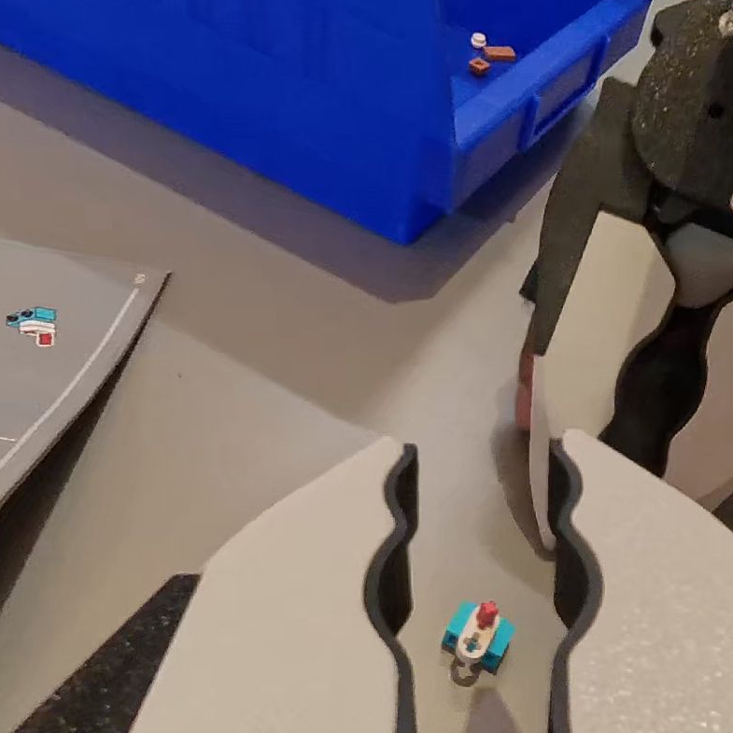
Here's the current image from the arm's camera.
The range from the camera to the worktop near x=270, y=378 is 25 cm.
The camera sees the spot at x=407, y=457 at a depth of 12 cm.
Comparing the teal assembly near x=476, y=639 with the spot at x=312, y=284, the object at greater depth is the spot at x=312, y=284.
Comparing how far the spot at x=161, y=27 and the spot at x=126, y=699 are from the camera, the nearer is the spot at x=126, y=699.
Comparing how far the spot at x=115, y=603 and the spot at x=402, y=425 are from the camera, the farther is the spot at x=402, y=425.
The distance separating the worktop near x=270, y=378 and the teal assembly near x=476, y=639 is roughly 11 cm.
The distance separating the spot at x=407, y=457 and the spot at x=115, y=603 is roughly 11 cm.
